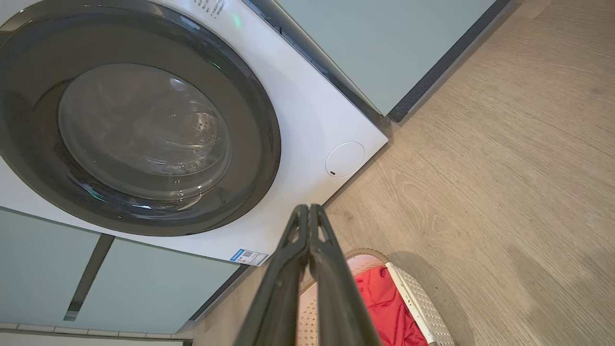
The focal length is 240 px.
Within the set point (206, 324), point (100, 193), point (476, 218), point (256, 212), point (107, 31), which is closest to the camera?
point (107, 31)

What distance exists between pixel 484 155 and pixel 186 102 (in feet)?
1.951

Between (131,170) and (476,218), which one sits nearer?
(476,218)

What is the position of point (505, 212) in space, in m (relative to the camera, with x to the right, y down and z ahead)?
(0.347, 0.074, 0.402)

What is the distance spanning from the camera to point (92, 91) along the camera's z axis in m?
0.402

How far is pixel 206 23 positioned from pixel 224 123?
0.175 meters

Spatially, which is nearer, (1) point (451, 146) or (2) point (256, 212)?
(1) point (451, 146)

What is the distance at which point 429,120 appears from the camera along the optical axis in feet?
1.964

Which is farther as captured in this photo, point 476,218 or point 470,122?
point 470,122

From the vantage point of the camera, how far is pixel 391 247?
532 millimetres

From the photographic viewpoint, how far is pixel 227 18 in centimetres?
38.2

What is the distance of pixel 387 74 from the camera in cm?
53.2

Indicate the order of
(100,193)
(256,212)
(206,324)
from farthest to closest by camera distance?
1. (206,324)
2. (256,212)
3. (100,193)

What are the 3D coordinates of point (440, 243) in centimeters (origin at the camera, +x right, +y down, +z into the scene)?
(26.4, 14.4, 46.1)

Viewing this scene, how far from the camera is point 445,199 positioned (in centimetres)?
49.0

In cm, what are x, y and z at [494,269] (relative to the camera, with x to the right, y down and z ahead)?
(31.2, 16.4, 38.1)

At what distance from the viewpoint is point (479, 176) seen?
0.459 m

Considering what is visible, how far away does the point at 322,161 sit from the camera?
609 millimetres

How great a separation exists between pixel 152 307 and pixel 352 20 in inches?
42.29

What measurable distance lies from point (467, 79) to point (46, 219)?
3.405 ft

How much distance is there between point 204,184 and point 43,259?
1.572 feet

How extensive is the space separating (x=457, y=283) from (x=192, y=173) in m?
0.584

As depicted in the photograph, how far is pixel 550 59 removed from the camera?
447 millimetres
